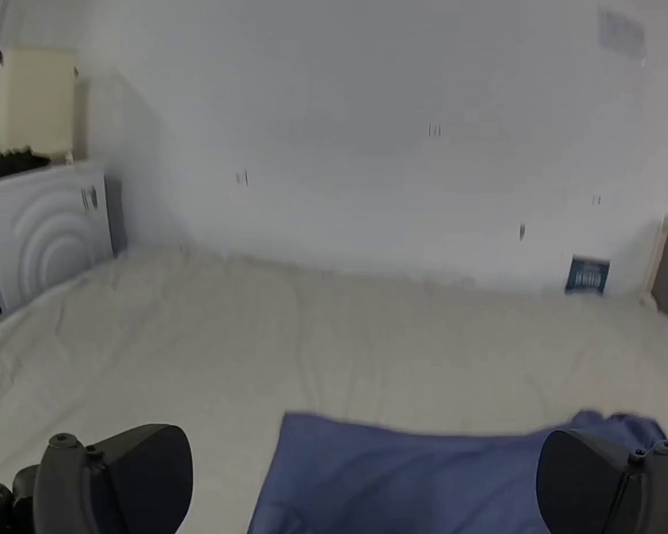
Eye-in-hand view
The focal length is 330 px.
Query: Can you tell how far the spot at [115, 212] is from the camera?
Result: Depth: 1.288 m.
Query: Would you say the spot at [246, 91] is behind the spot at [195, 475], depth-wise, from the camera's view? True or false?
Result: True
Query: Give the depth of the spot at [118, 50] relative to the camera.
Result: That's 1.035 m.
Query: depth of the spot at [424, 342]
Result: It's 0.646 m away.
